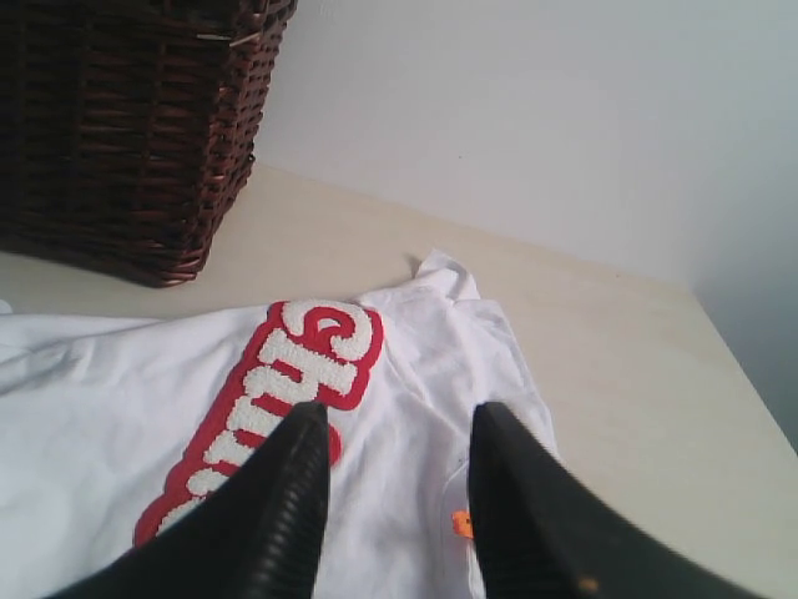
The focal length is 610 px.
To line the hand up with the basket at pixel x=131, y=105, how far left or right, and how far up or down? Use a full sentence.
Relative to where the gripper currently aims, the basket at pixel x=131, y=105 lies 6.7 inches to the left and 1.4 inches up.
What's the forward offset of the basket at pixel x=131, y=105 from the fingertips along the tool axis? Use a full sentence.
The approach depth from the fingertips to the basket at pixel x=131, y=105 is about 12.4 inches.
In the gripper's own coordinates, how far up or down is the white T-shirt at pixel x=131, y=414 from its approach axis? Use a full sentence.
For the arm to point straight at the white T-shirt at pixel x=131, y=414, its up/down shift in the gripper's own frame is 5.2 inches down.
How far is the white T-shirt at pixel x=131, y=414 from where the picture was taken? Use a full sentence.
From the lens, the white T-shirt at pixel x=131, y=414 is about 14.3 inches away.
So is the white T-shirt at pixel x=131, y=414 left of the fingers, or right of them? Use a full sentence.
In this image, the white T-shirt at pixel x=131, y=414 sits on the gripper's left.
